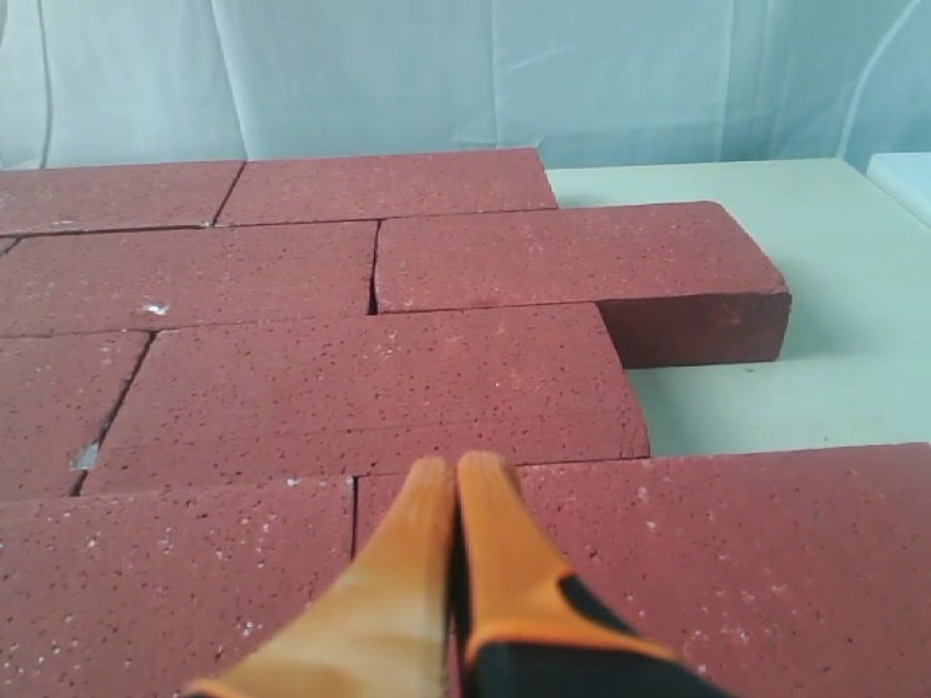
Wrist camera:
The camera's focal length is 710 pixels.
Looking down from my wrist, is the red bricks at pixel (364, 386) off to my left?
Answer:
Yes.
How far forward must the end effector still travel before its fingertips come level with the red bricks at pixel (364, 386)?
Answer:
About 20.5 centimetres.
